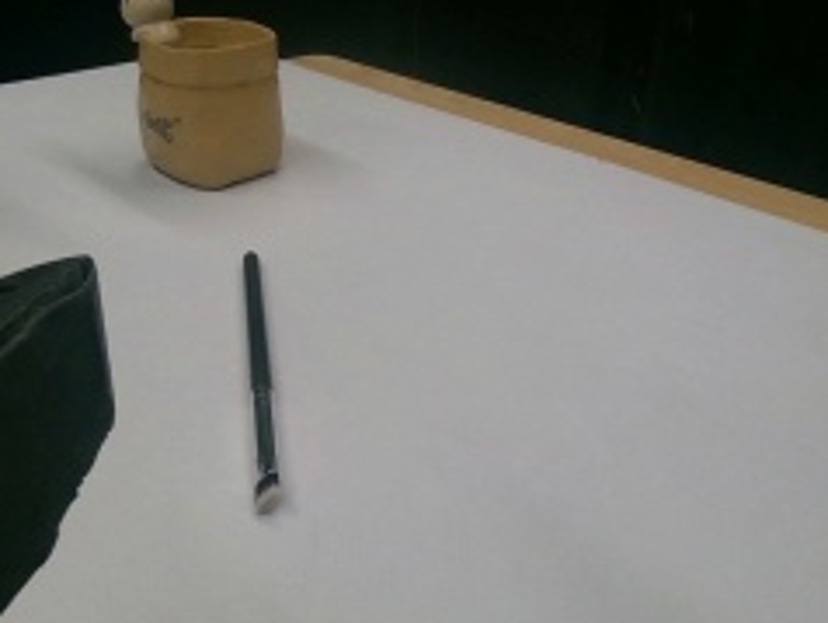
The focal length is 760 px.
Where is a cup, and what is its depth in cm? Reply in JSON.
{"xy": [210, 109], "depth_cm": 39.0}
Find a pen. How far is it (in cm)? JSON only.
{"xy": [266, 489], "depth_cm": 21.4}
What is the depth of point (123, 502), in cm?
21.3
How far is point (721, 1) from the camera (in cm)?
176.9
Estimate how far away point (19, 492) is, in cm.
7.0
